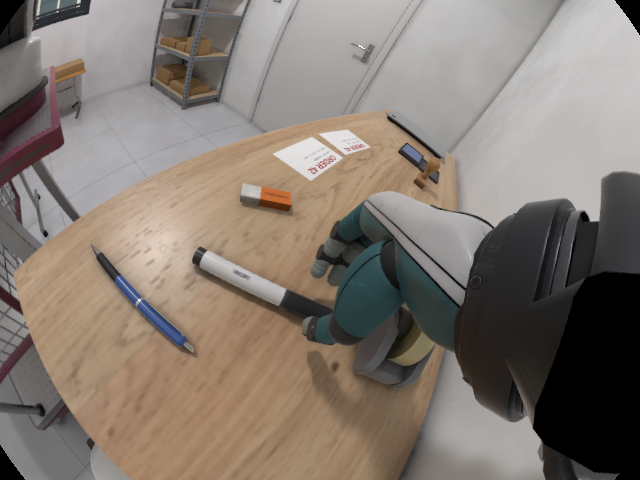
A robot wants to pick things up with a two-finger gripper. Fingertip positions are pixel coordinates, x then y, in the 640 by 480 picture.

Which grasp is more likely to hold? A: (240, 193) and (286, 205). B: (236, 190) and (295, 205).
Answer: B

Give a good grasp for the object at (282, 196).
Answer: [[231, 198], [296, 203]]

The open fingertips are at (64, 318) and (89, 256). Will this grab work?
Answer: No

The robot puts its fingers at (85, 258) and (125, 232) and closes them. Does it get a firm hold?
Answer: No

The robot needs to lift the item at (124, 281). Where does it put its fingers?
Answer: [[122, 310], [145, 283]]

